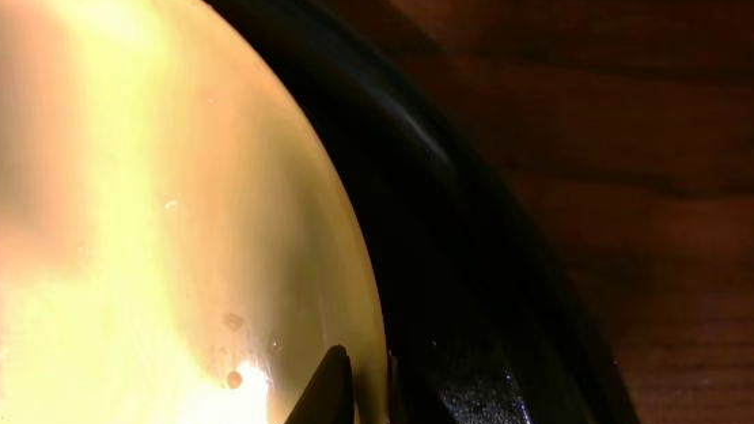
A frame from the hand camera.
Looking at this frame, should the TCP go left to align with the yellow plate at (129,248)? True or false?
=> true
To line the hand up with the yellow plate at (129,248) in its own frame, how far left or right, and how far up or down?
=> left 5.4 cm, up 2.1 cm
